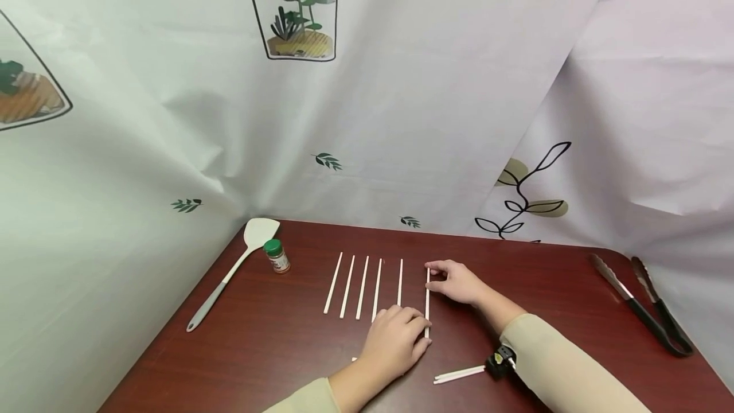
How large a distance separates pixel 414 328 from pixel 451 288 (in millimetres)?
117

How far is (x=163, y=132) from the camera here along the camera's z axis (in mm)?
449

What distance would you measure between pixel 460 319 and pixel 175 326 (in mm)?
567

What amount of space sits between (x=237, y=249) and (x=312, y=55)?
522mm

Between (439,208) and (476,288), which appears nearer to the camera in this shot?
(476,288)

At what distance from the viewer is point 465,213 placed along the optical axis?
0.645 metres

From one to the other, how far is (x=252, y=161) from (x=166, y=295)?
34.0 centimetres

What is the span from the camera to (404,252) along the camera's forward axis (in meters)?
0.668

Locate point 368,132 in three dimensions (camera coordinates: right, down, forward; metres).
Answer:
(-0.007, -0.157, 0.501)

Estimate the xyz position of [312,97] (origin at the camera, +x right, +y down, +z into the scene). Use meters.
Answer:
(-0.102, -0.208, 0.450)

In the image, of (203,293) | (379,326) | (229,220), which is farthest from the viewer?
(229,220)

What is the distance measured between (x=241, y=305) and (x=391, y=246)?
1.207 feet

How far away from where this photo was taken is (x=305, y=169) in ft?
1.941

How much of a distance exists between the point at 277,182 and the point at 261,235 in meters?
0.167

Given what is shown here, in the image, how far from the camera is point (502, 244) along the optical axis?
67.8cm

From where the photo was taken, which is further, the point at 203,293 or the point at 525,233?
the point at 525,233

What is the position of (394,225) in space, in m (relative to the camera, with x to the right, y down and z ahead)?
(0.059, 0.055, 0.714)

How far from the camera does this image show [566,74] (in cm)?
38.9

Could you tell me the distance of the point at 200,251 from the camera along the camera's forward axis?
1.913 feet

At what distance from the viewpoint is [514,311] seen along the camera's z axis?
0.443 metres

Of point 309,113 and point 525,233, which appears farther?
point 525,233

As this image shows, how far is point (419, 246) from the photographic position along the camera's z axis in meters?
0.686

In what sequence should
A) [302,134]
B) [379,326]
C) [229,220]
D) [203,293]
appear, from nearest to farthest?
[379,326]
[302,134]
[203,293]
[229,220]
